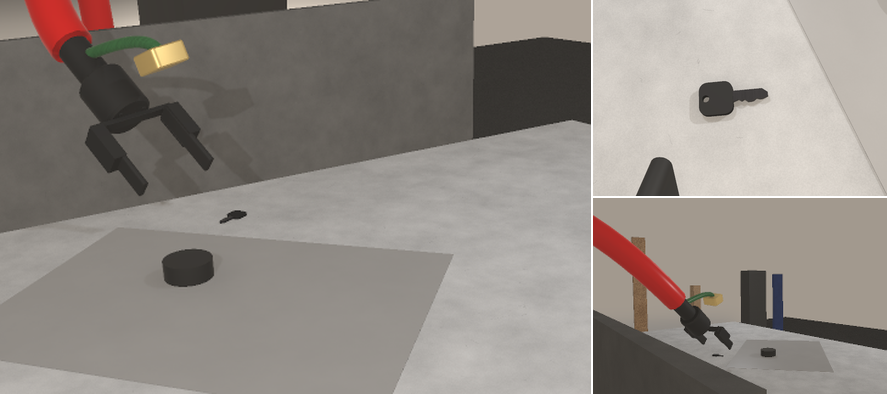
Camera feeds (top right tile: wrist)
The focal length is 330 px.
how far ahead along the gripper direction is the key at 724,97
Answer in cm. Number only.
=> 6.8
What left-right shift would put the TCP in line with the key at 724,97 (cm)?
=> 3.6 to the left
